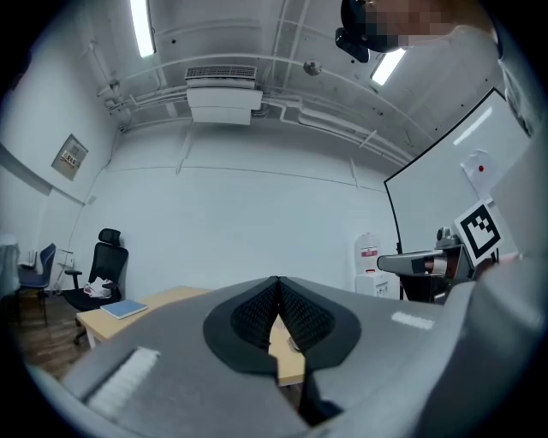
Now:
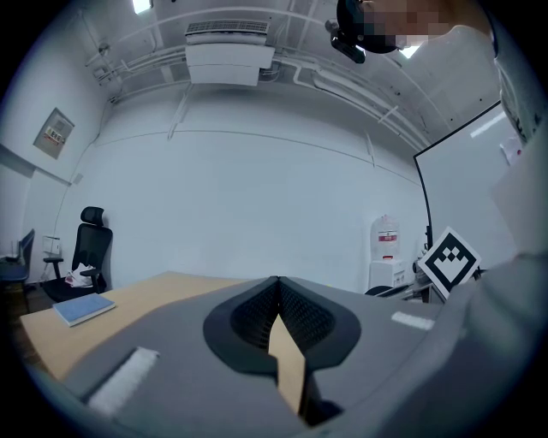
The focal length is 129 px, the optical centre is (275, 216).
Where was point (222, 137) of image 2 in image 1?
[222, 173]
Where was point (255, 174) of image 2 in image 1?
[250, 206]
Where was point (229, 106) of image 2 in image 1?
[227, 143]
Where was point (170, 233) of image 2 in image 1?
[181, 255]
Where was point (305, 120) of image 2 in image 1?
[292, 152]
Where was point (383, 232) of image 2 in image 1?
[364, 248]
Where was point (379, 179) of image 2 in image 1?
[363, 199]
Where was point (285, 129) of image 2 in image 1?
[275, 163]
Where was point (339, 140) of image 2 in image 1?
[323, 168]
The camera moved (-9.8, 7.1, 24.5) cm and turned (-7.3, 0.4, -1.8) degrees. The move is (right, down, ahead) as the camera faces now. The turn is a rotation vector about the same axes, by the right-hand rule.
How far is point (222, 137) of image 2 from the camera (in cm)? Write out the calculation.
In image 1: (222, 173)
Lens distortion: too large to triangulate
Depth by eye ≈ 109.3 cm
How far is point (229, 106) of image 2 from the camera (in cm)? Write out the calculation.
In image 1: (227, 143)
Lens distortion: too large to triangulate
Depth by eye ≈ 118.7 cm
